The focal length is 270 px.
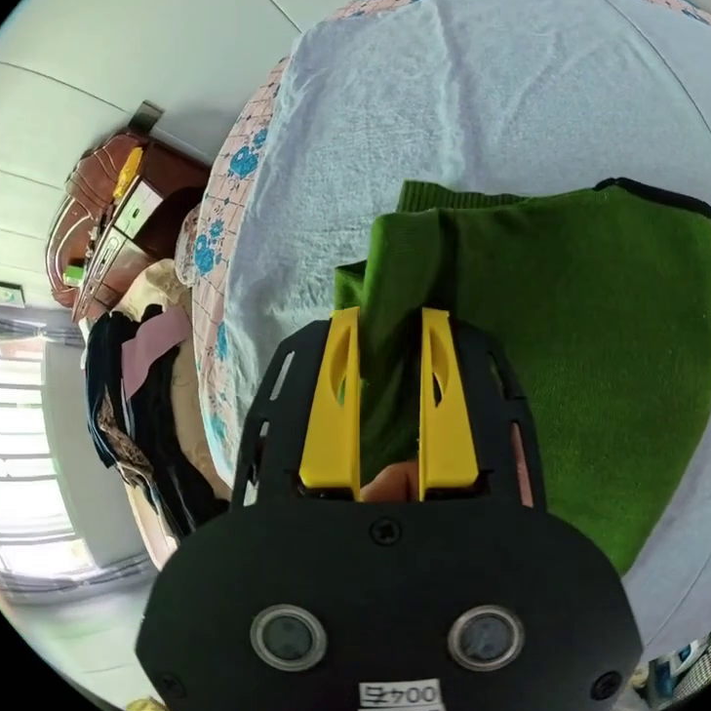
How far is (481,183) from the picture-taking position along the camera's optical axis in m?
0.158

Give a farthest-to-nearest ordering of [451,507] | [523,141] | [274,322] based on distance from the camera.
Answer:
[274,322], [523,141], [451,507]

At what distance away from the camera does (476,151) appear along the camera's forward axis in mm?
158

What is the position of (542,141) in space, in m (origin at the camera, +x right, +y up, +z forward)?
(0.139, 0.160, 0.131)

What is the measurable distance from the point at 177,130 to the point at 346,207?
3.621ft

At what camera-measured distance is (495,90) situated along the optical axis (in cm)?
14.4

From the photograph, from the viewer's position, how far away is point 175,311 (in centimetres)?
110.4

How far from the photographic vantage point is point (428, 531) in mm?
48

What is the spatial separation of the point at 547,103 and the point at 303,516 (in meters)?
0.305

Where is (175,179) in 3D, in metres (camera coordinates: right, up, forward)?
(-0.755, 0.664, 0.816)

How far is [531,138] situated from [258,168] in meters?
0.327

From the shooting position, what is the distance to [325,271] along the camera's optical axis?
240mm

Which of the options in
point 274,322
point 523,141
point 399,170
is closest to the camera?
point 523,141

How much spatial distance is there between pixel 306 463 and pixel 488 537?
0.153 ft

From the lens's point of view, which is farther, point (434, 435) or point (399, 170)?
point (399, 170)

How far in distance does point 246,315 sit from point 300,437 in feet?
0.855

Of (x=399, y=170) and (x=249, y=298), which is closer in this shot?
(x=399, y=170)

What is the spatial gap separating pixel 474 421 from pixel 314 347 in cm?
5.9

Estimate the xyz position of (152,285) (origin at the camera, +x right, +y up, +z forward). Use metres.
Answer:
(-1.005, 0.306, 1.105)

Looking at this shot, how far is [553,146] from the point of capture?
12.7 centimetres

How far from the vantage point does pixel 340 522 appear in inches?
2.02

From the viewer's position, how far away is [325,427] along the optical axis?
0.248 feet

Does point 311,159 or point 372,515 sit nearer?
point 372,515
